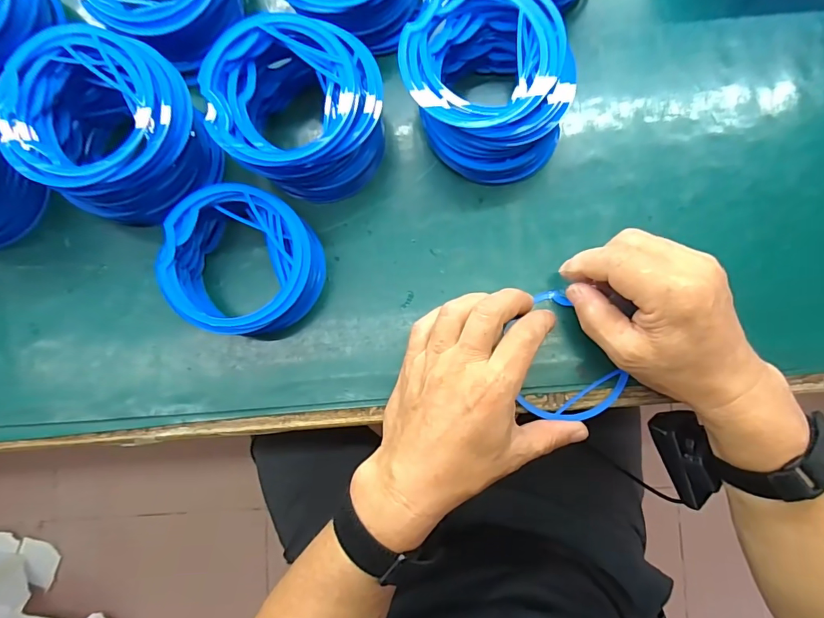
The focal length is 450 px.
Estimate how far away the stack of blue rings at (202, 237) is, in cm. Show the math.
Endpoints: (155, 263), (326, 263)
Physical span ≈ 11.9 cm
Span in the image = 326 - 155 = 171 px
Distance = focal length × physical span / span in the image = 450 × 11.9 / 171 = 31.3 cm
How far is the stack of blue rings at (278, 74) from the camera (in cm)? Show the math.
Endpoints: (291, 12), (291, 195)
Physical span ≈ 12.6 cm
Span in the image = 195 - 12 = 183 px
Distance = focal length × physical span / span in the image = 450 × 12.6 / 183 = 31.0 cm
